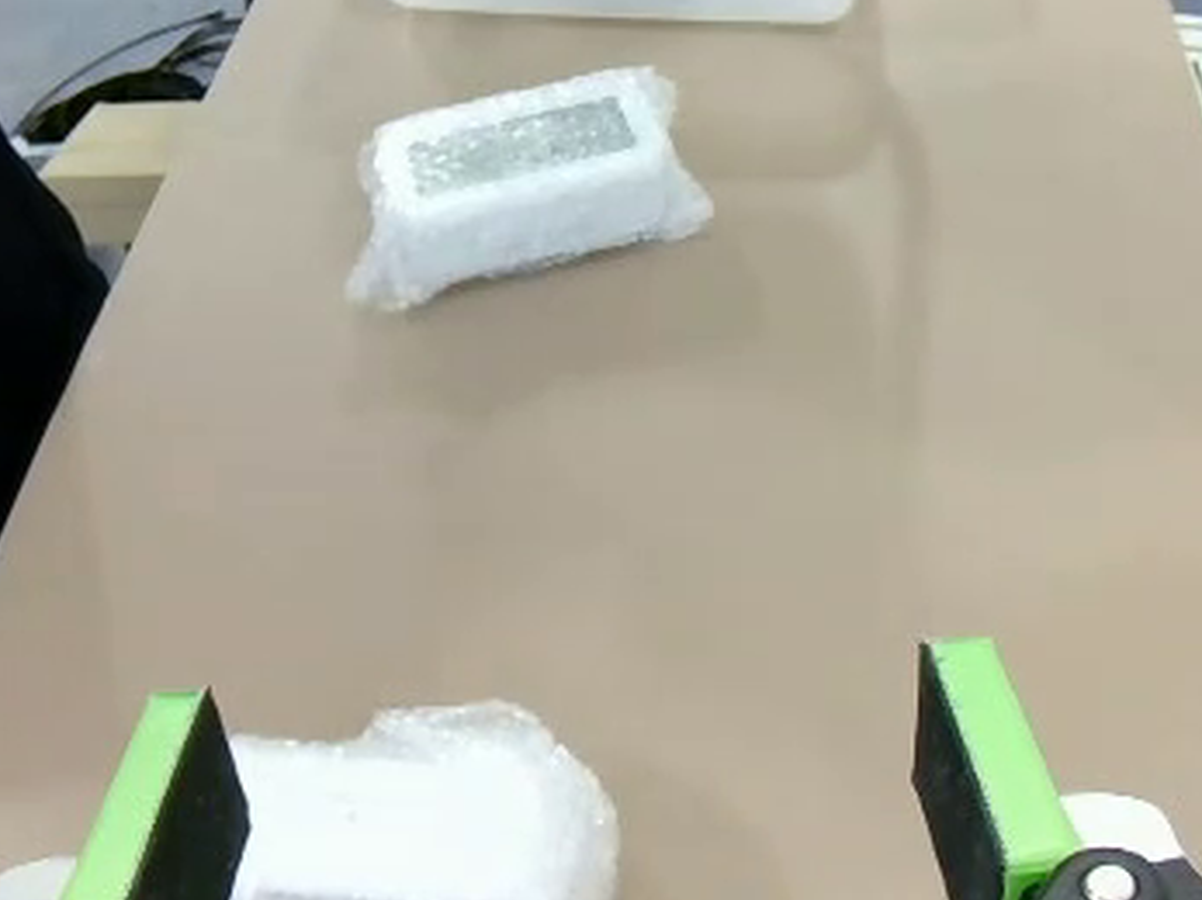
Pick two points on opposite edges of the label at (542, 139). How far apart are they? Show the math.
Physical size ≈ 10.8 cm
Edge pixels: (409, 172), (625, 120)
Size in pixels = √((625 - 409)² + (172 - 120)²) = 222 px
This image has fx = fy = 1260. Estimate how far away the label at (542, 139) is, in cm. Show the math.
Distance from the camera = focal length × physical size / size in pixels = 1260 × 10.8 / 222 = 61.3 cm
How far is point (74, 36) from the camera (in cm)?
236.9
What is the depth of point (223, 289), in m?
0.637
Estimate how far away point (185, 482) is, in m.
0.563
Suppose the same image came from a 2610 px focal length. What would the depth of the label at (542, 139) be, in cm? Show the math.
Distance from the camera = focal length × physical size / size in pixels = 2610 × 10.8 / 222 = 127.0 cm
